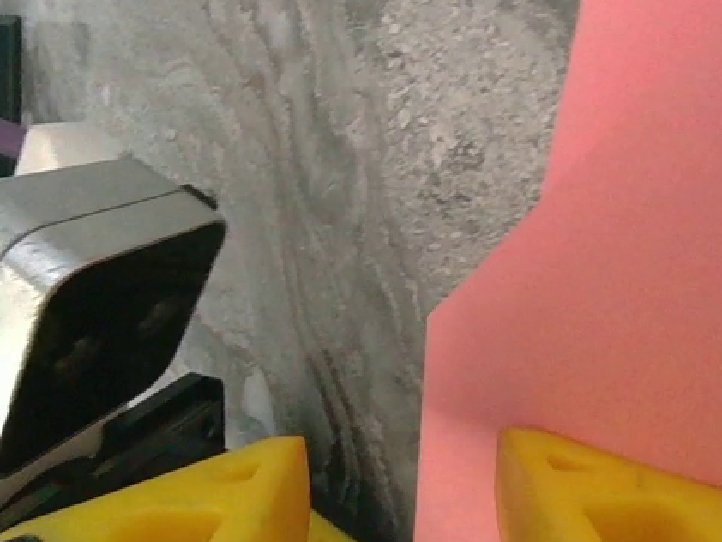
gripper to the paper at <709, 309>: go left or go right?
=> right
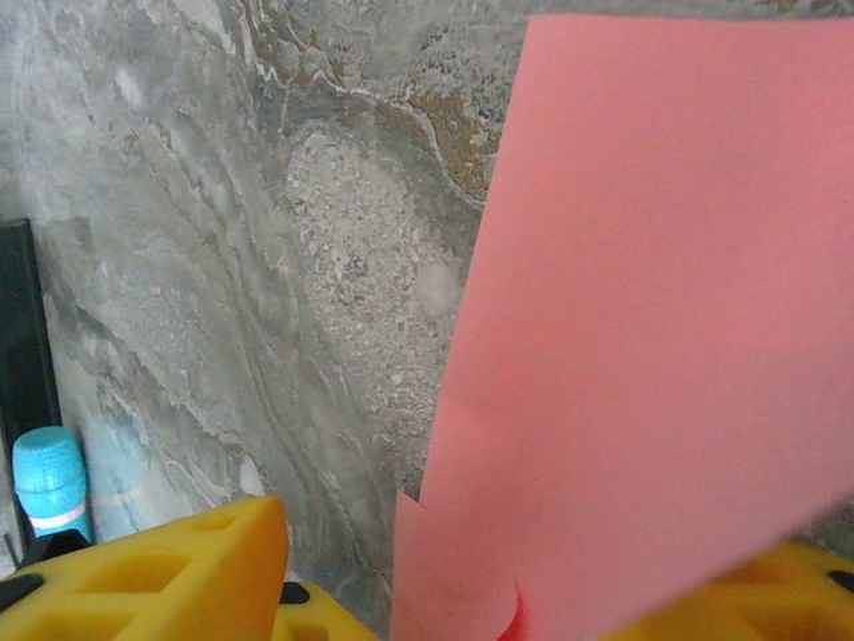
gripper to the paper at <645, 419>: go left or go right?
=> right
